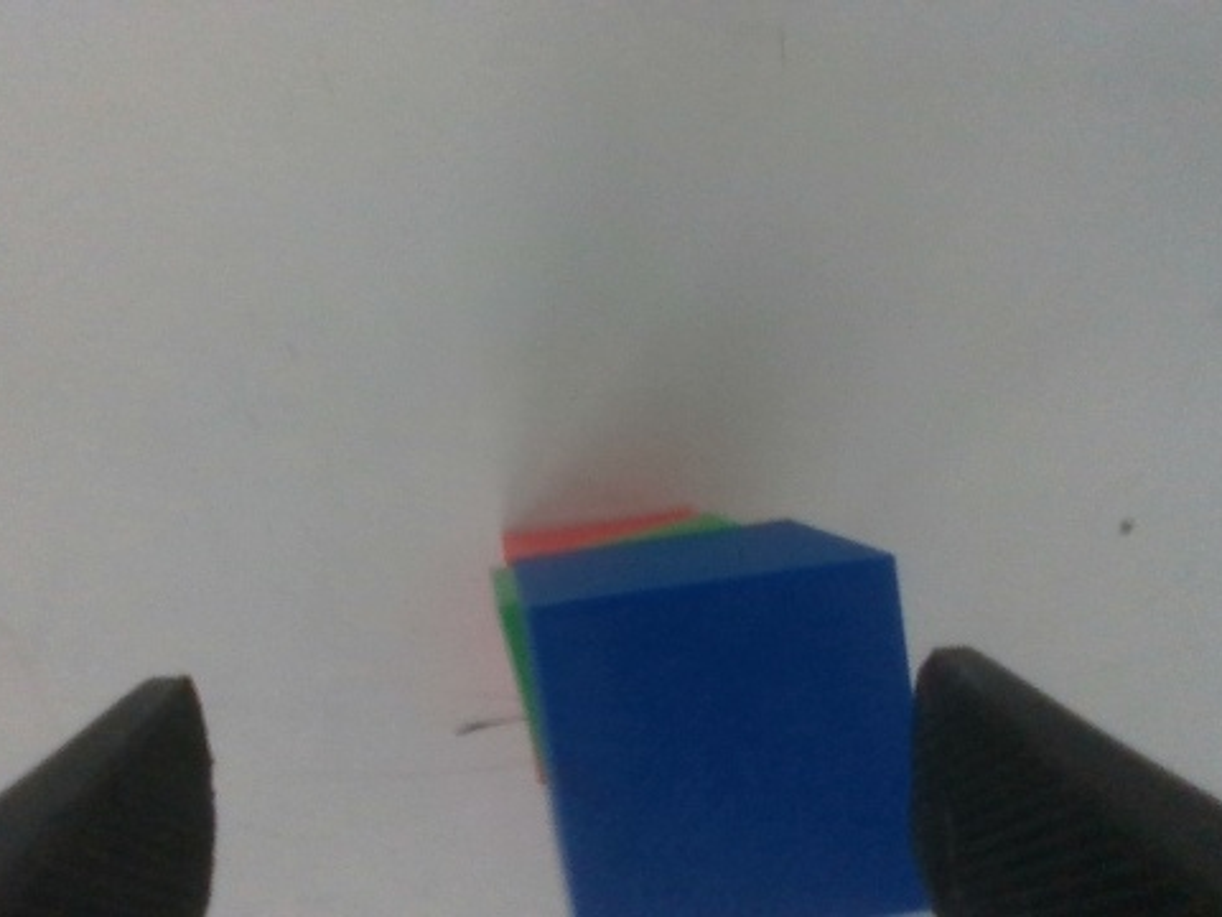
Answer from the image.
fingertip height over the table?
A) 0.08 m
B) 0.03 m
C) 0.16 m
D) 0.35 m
C
